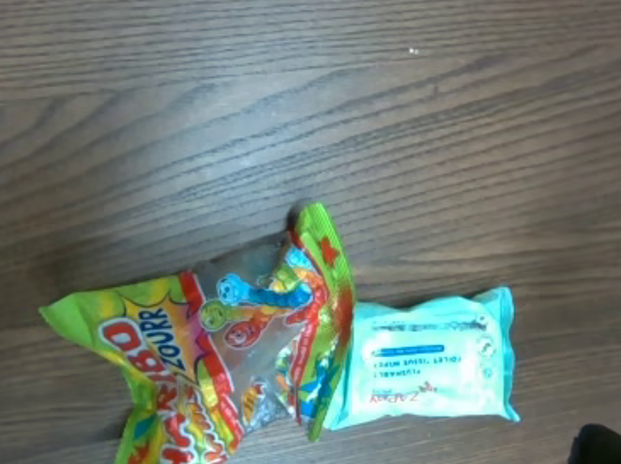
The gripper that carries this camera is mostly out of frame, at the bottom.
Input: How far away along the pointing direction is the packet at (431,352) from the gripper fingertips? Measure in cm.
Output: Approximately 20.5cm.
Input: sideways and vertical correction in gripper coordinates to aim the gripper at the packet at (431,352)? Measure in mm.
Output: Shift 98mm right and 125mm down.
